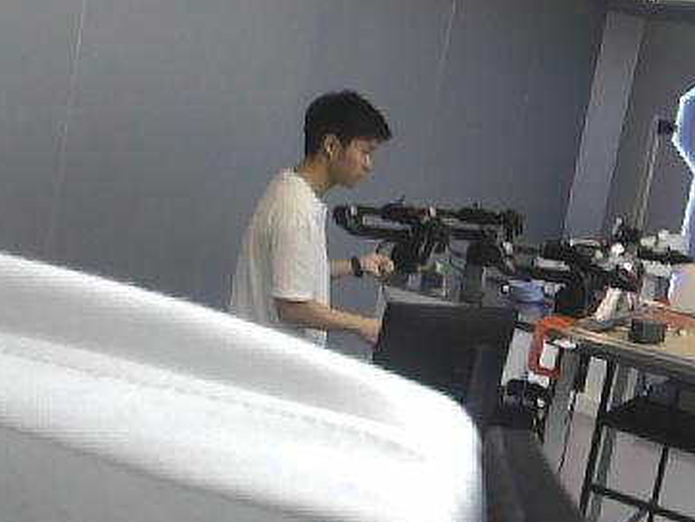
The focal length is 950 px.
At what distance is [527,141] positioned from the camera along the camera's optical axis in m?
4.807

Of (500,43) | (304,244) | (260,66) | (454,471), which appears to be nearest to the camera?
(454,471)

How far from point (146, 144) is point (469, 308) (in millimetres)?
1162

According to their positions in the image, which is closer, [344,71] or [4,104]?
[4,104]

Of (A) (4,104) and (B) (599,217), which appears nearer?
(A) (4,104)

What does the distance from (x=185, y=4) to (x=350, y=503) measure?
9.654 feet

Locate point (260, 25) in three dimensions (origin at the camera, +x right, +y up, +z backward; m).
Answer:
(-0.283, 0.771, -3.150)

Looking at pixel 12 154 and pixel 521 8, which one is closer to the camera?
pixel 12 154

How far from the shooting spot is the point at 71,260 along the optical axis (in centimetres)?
280.0

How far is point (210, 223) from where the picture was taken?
3193mm

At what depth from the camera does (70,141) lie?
8.867ft

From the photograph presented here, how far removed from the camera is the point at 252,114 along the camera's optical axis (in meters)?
3.224

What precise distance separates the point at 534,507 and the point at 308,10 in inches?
131.55

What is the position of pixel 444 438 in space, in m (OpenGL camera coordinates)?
(0.011, -0.021, -0.112)

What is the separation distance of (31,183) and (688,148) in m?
3.500

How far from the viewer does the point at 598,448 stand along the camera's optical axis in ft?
8.694

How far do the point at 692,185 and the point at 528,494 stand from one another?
5160 mm

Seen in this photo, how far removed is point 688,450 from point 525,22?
104.51 inches

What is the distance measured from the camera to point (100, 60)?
271.5 centimetres

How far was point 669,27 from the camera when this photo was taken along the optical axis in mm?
4985

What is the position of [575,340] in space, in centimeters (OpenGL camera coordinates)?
(61.6, -21.7, -252.6)

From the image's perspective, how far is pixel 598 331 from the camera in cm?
259.5

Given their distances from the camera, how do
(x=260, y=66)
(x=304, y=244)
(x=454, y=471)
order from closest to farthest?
(x=454, y=471) < (x=304, y=244) < (x=260, y=66)
